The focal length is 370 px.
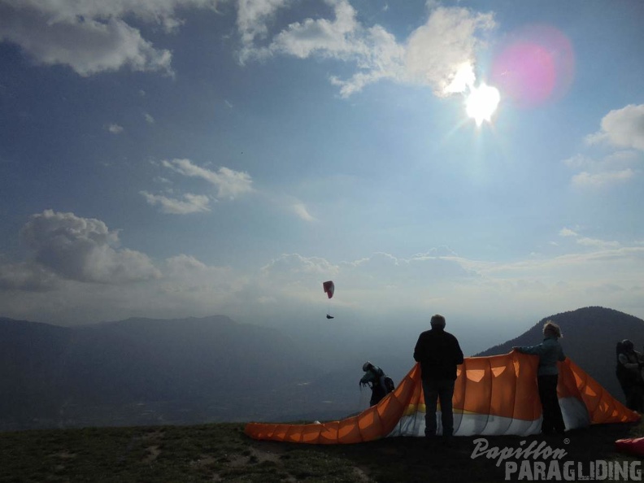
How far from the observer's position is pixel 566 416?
37.3ft

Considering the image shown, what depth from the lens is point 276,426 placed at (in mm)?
12961

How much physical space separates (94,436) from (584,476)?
15.9 meters

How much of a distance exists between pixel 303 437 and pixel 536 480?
6.79 metres

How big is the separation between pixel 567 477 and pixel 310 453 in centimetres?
635

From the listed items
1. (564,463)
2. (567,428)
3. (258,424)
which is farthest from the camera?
(258,424)

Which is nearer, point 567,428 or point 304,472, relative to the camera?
point 304,472

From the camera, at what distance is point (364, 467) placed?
9227 millimetres

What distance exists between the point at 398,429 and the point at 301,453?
3.10 m

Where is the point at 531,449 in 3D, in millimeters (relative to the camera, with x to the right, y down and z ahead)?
(5344, 5302, 9445)

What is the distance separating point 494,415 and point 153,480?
9.62m

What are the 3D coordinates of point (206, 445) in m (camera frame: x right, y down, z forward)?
(-3.83, 6.78, 12.31)

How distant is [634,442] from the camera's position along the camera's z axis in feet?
28.7

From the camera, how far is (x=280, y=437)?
12414mm

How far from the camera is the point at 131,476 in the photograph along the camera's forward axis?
9.53 metres

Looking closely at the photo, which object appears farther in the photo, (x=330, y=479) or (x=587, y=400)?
(x=587, y=400)

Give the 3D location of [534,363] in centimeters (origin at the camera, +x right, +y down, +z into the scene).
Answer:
(655, 377, 1141)

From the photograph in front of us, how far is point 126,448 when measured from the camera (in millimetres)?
12367

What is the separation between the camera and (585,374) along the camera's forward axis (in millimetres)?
12312

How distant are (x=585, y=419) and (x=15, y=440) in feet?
65.4

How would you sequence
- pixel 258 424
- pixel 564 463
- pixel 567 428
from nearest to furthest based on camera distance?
pixel 564 463 → pixel 567 428 → pixel 258 424

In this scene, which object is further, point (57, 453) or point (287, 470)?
point (57, 453)

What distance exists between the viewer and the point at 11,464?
430 inches
